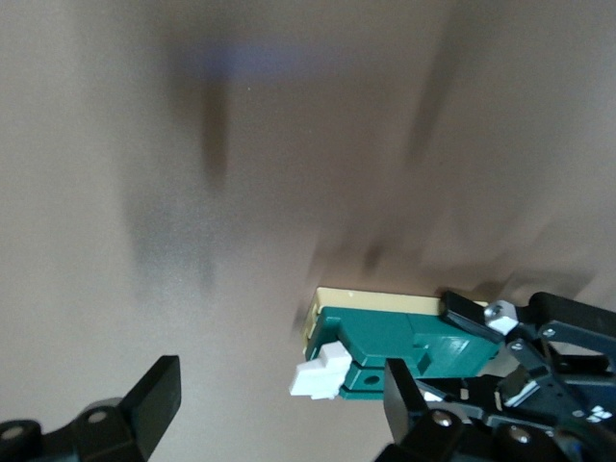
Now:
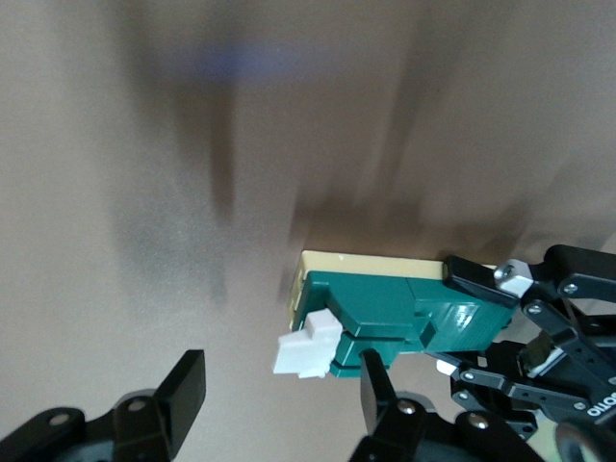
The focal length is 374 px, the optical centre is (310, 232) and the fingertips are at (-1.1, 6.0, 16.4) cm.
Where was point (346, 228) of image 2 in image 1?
[357, 269]
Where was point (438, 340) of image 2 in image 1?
[433, 368]
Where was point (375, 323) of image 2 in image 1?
[379, 355]
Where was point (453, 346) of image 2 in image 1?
[446, 373]
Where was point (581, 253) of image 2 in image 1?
[561, 302]
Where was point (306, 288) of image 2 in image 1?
[320, 321]
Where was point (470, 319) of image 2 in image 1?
[461, 351]
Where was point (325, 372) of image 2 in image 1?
[334, 395]
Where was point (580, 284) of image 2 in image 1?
[557, 330]
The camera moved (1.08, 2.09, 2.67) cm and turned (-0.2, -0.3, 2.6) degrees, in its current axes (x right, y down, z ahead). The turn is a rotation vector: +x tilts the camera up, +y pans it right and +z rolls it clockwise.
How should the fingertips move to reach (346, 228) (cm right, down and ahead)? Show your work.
Same point in image 1: (357, 269)
Lens distortion: small
Corrected for the turn = (357, 269) rotated by (0.2, 0.3, -2.6) degrees = (361, 265)
Disparity in y = 265 - 228 = 37 px
Pixels from centre = 265 - 232 = 33 px
Depth = (focal length · move down - pixels from centre · move ahead) / disparity = (374 · 2.09 - 33 · 2.67) / 37 = (781.66 - 88.11) / 37 = 693.55 / 37 = 18.7 cm
Right of the camera = (x - centre x) · depth / focal length = (346 - 310) · 18.7 / 374 = 1.8 cm
Down from the camera = (y - centre y) · depth / focal length = (228 - 232) · 18.7 / 374 = -0.2 cm
From the fingertips = (right, down, depth) - fingertips = (1.8, -0.2, 18.7) - (-1.1, 6.0, 16.4) = (2.9, -6.2, 2.3) cm
Is that point where the fingertips would close? no
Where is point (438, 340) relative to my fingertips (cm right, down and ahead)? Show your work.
Same point in image 1: (433, 368)
Lens distortion: small
Corrected for the turn = (433, 368) rotated by (0.2, 0.3, -2.6) degrees = (441, 361)
Disparity in y = 361 - 340 = 21 px
Pixels from centre = 361 - 232 = 129 px
Depth = (focal length · move down - pixels from centre · move ahead) / disparity = (374 · 2.09 - 129 · 2.67) / 21 = (781.66 - 344.43) / 21 = 437.23 / 21 = 20.8 cm
Right of the camera = (x - centre x) · depth / focal length = (438 - 310) · 20.8 / 374 = 7.1 cm
Down from the camera = (y - centre y) · depth / focal length = (340 - 232) · 20.8 / 374 = 6.0 cm
From the fingertips = (right, down, depth) - fingertips = (7.1, 6.0, 20.8) - (-1.1, 6.0, 16.4) = (8.2, 0.0, 4.4) cm
Is that point where the fingertips would close? no
